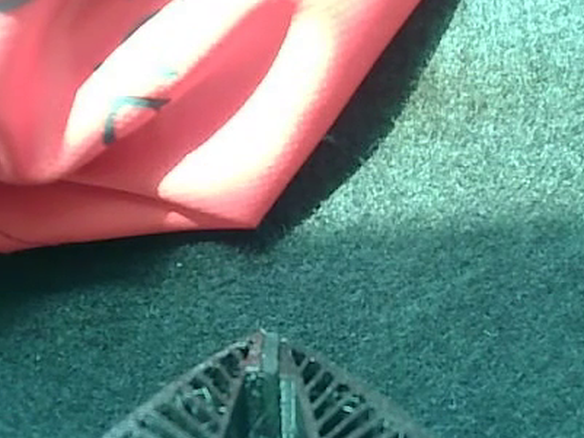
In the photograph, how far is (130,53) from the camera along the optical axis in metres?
0.14

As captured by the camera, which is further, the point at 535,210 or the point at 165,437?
the point at 535,210

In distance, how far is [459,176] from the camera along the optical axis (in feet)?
0.48

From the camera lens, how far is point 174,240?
0.497ft

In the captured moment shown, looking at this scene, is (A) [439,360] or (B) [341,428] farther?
(A) [439,360]

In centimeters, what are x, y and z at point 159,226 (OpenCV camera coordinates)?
(-2.9, 0.2, 14.7)

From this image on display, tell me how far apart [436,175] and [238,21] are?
54 mm

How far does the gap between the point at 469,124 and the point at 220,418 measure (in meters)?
0.09

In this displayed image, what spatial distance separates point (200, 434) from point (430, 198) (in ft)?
0.24

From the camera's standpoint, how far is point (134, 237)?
15.2cm

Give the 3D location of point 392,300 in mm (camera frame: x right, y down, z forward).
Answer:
(22, 18, 143)

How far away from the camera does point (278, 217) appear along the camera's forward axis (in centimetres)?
14.9

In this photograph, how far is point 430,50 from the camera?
152 millimetres

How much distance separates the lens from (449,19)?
153 millimetres

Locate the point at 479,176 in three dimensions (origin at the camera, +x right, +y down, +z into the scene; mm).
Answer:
(41, -9, 146)

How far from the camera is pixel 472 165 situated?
0.15 meters

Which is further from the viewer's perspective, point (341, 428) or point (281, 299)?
point (281, 299)

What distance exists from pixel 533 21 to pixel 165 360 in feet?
0.37

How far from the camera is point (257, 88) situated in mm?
142

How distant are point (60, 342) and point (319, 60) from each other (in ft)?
0.28
